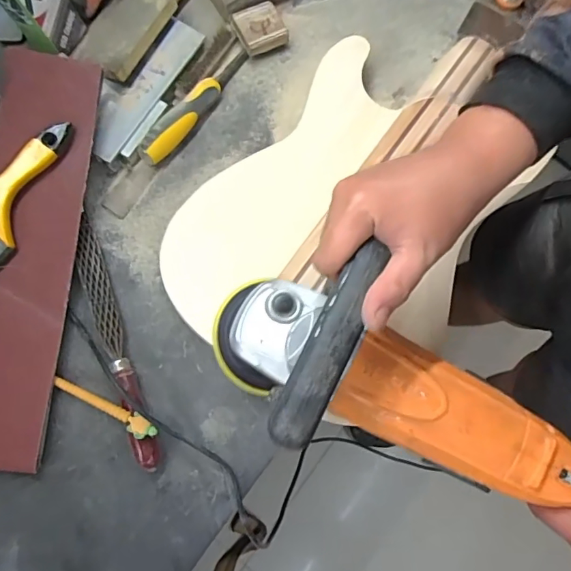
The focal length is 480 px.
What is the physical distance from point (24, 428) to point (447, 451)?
41.8 centimetres

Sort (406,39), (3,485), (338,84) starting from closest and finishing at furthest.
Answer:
(3,485)
(338,84)
(406,39)

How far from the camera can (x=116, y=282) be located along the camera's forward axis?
1.759 ft

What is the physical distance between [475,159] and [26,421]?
490 millimetres

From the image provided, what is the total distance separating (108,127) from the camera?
1.803 feet

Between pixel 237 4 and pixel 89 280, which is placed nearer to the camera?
pixel 89 280

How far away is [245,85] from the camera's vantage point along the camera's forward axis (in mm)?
603

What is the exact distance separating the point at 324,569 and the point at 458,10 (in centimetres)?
125.8

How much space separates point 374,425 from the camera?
1.266 feet

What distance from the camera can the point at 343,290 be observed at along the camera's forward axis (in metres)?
0.328

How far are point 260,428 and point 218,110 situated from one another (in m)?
0.384

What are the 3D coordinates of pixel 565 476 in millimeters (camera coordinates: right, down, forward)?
(212, 146, 384)

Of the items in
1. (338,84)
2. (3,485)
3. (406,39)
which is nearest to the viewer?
(3,485)

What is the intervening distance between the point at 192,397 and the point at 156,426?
0.060 m

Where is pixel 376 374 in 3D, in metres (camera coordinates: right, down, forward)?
(0.069, 0.069, 0.376)

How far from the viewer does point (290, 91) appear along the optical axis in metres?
0.610

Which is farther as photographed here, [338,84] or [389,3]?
[389,3]

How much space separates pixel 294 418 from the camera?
30.3 cm

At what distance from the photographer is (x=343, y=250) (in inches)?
13.28

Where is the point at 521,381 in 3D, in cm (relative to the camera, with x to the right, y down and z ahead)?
(33.2, 13.7, 71.3)

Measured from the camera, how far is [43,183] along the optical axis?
0.491 meters

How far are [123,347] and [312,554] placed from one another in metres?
0.998
